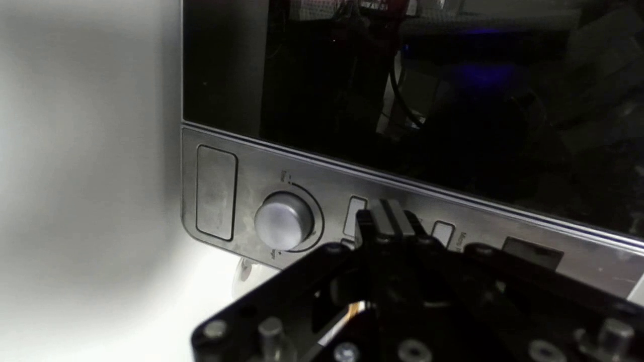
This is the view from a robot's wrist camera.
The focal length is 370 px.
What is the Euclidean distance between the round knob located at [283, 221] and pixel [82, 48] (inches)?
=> ~4.8 in
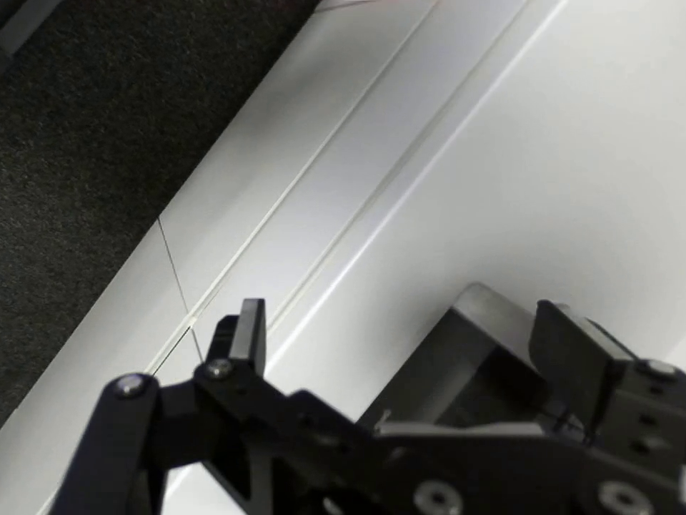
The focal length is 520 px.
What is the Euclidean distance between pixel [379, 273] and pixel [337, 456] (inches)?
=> ~15.7 in
